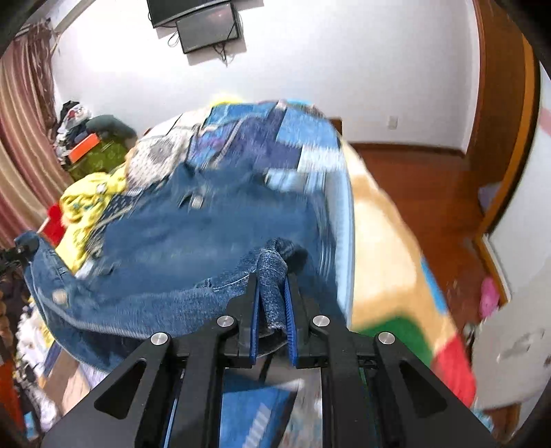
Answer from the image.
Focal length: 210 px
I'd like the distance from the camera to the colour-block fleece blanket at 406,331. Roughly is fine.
Somewhere near 19 centimeters.
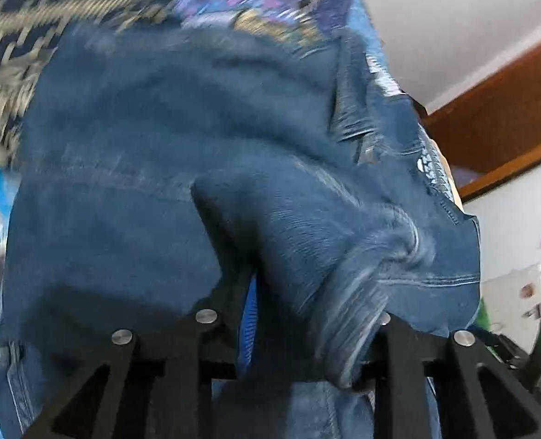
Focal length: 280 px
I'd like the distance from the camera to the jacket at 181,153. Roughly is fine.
Somewhere near 16 centimeters.
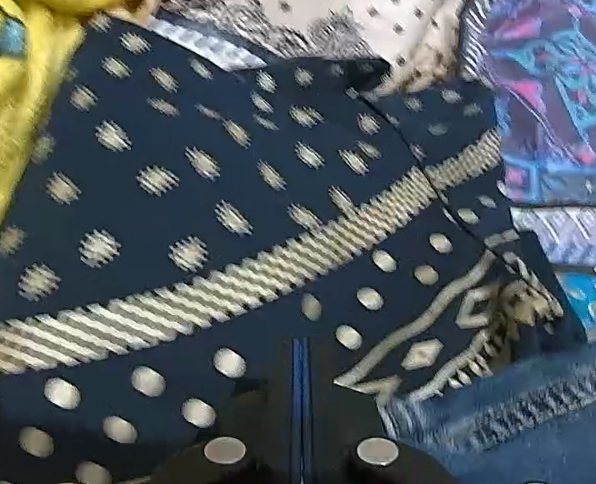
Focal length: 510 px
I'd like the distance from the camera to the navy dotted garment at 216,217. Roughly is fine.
Somewhere near 17 centimeters.
